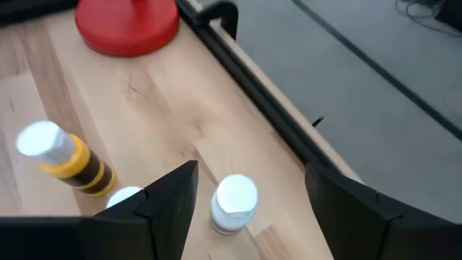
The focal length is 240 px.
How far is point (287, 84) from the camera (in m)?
1.510
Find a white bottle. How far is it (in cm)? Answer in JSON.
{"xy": [234, 198], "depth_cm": 15.0}
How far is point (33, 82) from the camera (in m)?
0.302
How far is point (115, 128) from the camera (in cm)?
27.8
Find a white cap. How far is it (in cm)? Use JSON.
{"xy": [44, 141], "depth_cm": 15.9}
